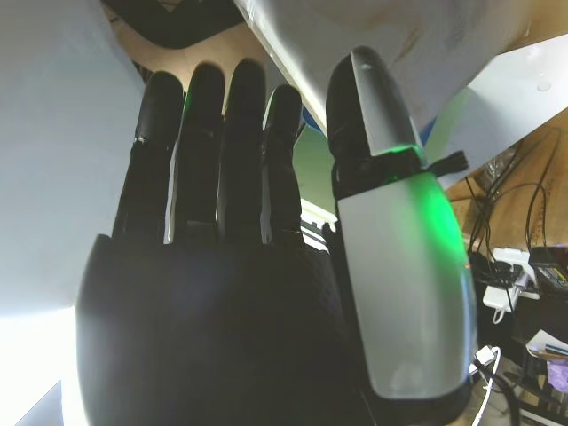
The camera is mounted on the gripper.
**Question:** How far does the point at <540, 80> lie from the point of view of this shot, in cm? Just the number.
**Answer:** 29.1

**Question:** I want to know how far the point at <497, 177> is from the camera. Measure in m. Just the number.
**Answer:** 0.710

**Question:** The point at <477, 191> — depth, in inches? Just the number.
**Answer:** 30.4

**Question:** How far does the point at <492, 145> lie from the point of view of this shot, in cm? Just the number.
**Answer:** 38.2

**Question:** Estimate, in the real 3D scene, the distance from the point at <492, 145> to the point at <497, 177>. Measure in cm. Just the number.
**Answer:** 41.9

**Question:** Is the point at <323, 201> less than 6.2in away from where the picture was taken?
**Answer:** No.

